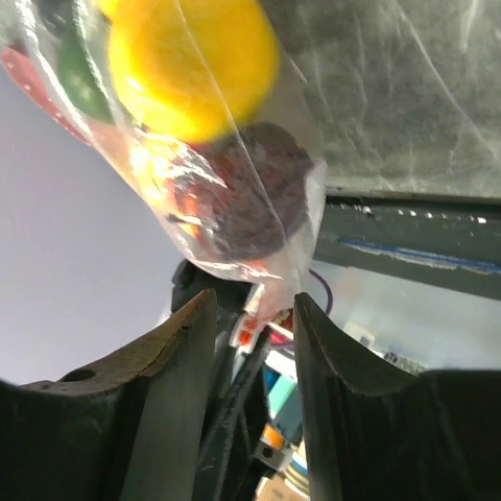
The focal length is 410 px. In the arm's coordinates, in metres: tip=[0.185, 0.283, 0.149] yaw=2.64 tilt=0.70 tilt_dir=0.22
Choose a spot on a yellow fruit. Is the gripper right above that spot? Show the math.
Yellow fruit: at (195, 63)
Going straight down, the gripper lands at: (423, 36)
Error right in the image: about -0.077 m
Error up in the image: about -0.001 m
Image right, in the arm's axes = (cos(yaw), sin(yaw)) = (cos(2.64), sin(2.64)) = (-0.877, 0.481)
Image up, in the arm's axes = (-sin(yaw), cos(yaw)) = (-0.481, -0.877)
Move = error right * image right + error up * image up = -0.077 * (-0.877, 0.481) + (-0.001) * (-0.481, -0.877) = (0.068, -0.036) m
Goal = tip + move = (0.185, 0.283) + (0.068, -0.036) = (0.253, 0.247) m
Distance to move = sqrt(0.068^2 + (-0.036)^2) = 0.077 m
Lined up (within 0.02 m)? 0.077 >= 0.02, so no
